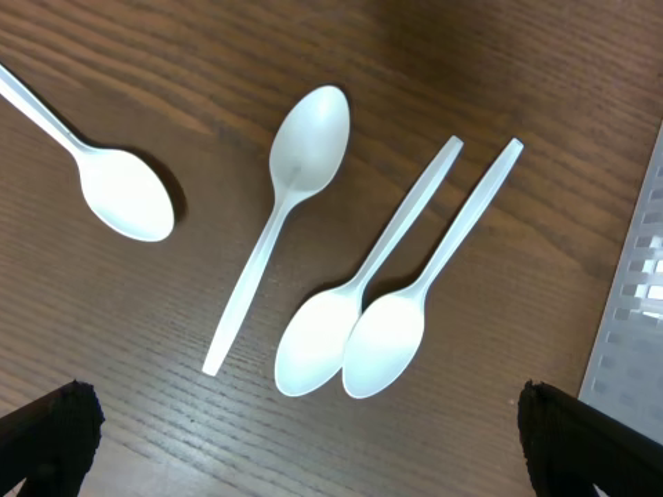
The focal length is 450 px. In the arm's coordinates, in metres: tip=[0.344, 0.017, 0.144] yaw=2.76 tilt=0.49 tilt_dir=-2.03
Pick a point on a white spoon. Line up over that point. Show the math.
White spoon: at (388, 330)
Where the gripper would land: (290, 322)
Gap right in the picture ≈ 0.052 m
Gap up in the picture ≈ -0.004 m
Picture right, in the arm's axes = (cos(yaw), sin(yaw)) = (cos(2.76), sin(2.76)) = (-0.928, 0.372)
Picture up, in the arm's axes = (-sin(yaw), cos(yaw)) = (-0.372, -0.928)
Move = gap right * picture right + gap up * picture up = 0.052 * (-0.928, 0.372) + (-0.004) * (-0.372, -0.928) = (-0.047, 0.023) m
Goal = tip + move = (0.344, 0.017) + (-0.047, 0.023) = (0.297, 0.040) m
Distance to move = sqrt((-0.047)^2 + 0.023^2) = 0.052 m
Lined up before moving (within 0.02 m)? 0.052 >= 0.02, so no
